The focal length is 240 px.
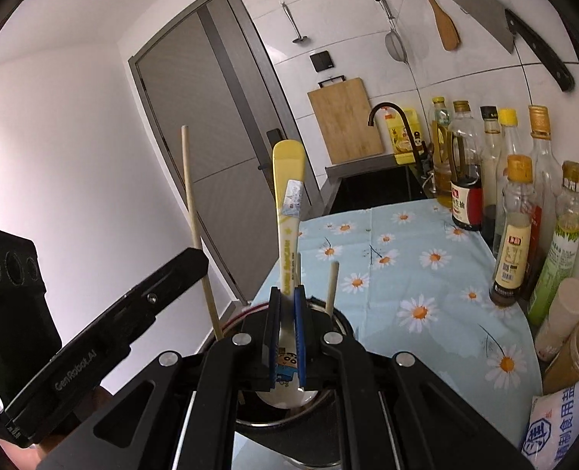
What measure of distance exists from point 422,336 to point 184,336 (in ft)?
5.168

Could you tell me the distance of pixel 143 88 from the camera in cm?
114.2

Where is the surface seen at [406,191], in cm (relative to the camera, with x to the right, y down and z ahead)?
(51.7, -19.1, 93.4)

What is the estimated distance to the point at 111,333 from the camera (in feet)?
0.209

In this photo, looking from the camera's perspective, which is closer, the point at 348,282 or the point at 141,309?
the point at 141,309

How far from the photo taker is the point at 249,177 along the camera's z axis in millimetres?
1291

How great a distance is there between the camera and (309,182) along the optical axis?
3.885 feet

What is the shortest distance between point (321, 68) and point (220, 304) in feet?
5.746

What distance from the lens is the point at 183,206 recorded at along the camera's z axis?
153.1 cm

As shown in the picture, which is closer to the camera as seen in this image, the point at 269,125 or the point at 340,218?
the point at 340,218

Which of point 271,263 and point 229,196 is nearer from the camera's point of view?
point 229,196

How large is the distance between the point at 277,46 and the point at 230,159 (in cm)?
68.1

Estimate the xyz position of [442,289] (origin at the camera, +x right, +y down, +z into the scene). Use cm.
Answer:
(23.6, 8.4, 30.0)

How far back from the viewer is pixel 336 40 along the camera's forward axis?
75.6cm

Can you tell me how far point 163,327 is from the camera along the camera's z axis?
1277 millimetres

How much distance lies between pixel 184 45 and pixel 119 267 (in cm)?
135.7

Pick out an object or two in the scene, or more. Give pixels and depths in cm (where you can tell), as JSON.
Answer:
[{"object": "salt bag", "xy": [559, 433]}, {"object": "black tap", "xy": [408, 130], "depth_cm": 75.4}, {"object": "chopstick", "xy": [194, 219]}, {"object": "blue daisy-print cloth", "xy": [414, 272], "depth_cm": 36.0}]

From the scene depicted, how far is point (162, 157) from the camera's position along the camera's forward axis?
137.3 centimetres
